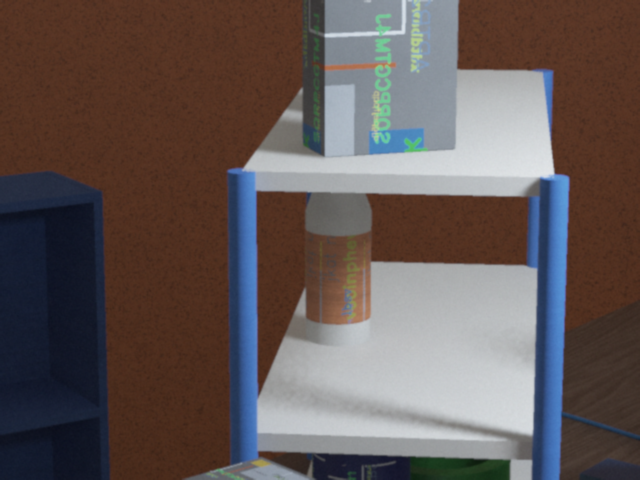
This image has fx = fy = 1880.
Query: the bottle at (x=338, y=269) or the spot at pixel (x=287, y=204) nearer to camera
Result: The bottle at (x=338, y=269)
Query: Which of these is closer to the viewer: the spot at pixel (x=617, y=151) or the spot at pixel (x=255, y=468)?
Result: The spot at pixel (x=255, y=468)
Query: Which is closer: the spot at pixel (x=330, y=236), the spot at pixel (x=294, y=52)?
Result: The spot at pixel (x=330, y=236)
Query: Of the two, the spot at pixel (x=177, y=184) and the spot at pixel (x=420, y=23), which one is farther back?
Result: The spot at pixel (x=177, y=184)
